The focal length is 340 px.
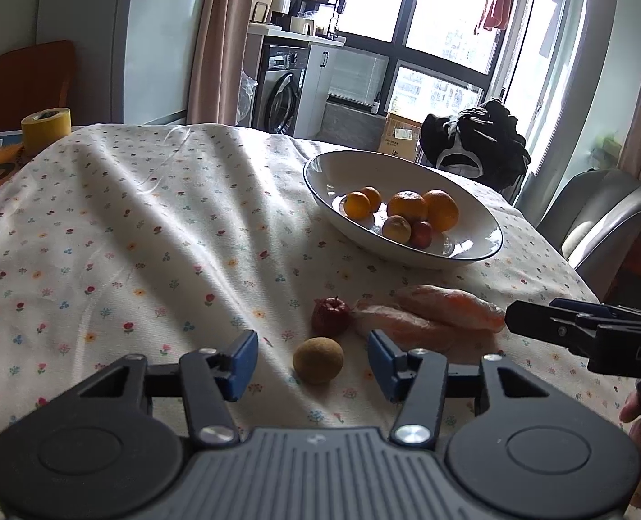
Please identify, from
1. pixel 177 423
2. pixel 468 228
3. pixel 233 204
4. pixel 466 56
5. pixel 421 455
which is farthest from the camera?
pixel 466 56

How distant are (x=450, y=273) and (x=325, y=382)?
0.172 metres

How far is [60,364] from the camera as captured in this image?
0.138 m

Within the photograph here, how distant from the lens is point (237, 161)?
0.361 m

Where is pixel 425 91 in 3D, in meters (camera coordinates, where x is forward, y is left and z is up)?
(2.451, -0.885, 1.404)

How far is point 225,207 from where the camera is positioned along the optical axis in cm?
29.4

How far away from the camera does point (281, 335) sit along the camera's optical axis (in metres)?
0.198

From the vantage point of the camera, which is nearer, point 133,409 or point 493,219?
point 133,409

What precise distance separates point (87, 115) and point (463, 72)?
257.8cm

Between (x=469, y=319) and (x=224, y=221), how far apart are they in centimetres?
20.6

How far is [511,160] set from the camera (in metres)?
1.032

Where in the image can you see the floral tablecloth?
[116,249]

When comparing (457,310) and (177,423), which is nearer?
(177,423)

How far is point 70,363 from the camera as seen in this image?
0.465ft

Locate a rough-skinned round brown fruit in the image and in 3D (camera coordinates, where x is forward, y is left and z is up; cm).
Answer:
(319, 359), at (16.9, 0.0, -5.2)

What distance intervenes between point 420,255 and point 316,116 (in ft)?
8.306

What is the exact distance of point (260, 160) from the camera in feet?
1.295

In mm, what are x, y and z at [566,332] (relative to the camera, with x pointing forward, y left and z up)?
(138, -130, -38)

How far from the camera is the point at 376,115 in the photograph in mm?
2549

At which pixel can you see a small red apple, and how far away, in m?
(330, 317), 0.198 m
